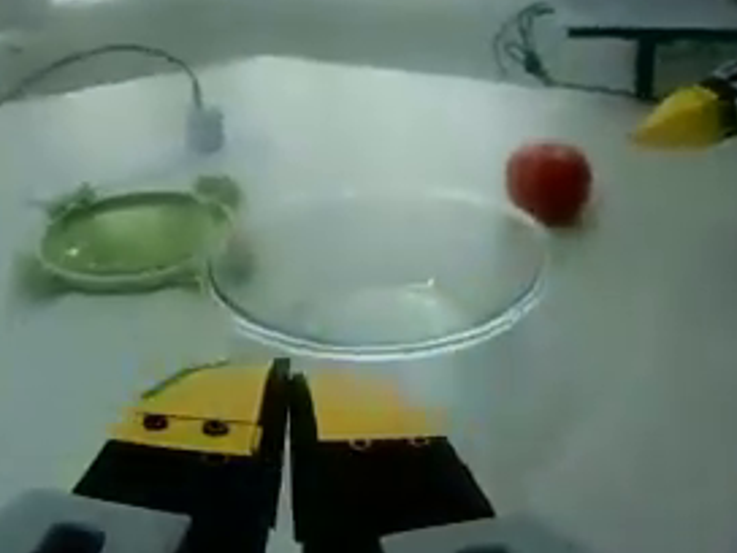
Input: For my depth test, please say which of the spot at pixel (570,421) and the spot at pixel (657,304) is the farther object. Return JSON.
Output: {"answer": "spot at pixel (657,304)"}
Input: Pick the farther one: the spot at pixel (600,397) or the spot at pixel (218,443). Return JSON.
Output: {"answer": "spot at pixel (600,397)"}
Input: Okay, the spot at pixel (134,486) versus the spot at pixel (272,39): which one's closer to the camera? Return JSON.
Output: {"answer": "spot at pixel (134,486)"}
